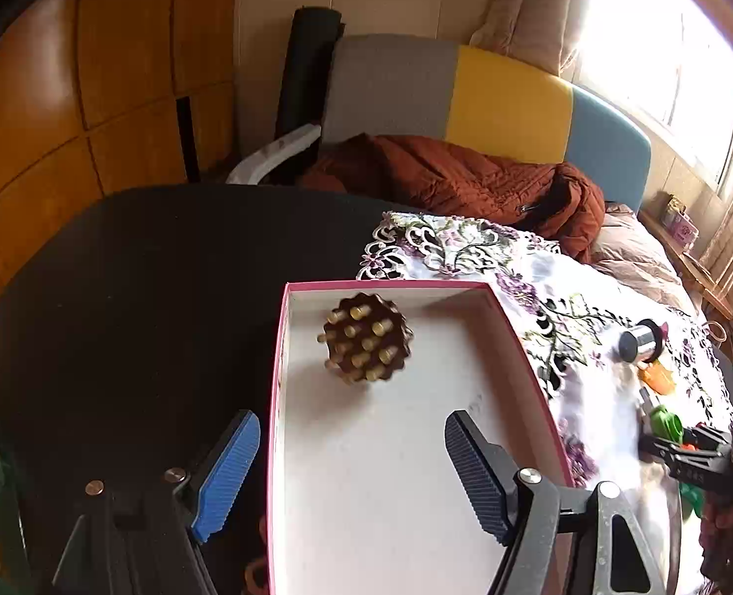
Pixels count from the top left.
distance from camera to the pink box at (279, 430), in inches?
Depth: 6.8in.
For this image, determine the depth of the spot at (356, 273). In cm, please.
Close to 31.6cm.
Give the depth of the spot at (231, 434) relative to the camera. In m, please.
0.086m, roughly.
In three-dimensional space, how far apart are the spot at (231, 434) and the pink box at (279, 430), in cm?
I get 9.7cm.
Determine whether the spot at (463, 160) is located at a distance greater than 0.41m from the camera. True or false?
true
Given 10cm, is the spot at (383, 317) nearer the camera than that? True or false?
false
